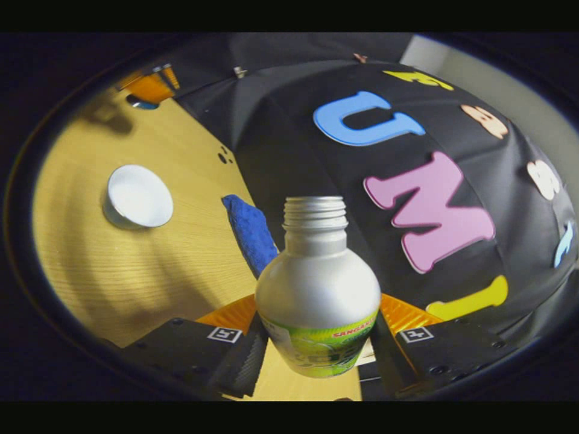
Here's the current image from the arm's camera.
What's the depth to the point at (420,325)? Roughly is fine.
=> around 7 cm
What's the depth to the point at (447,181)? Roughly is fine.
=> around 39 cm
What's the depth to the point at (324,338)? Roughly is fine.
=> around 7 cm
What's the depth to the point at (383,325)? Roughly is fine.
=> around 8 cm
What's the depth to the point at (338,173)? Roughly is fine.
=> around 52 cm
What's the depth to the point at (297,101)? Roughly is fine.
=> around 51 cm
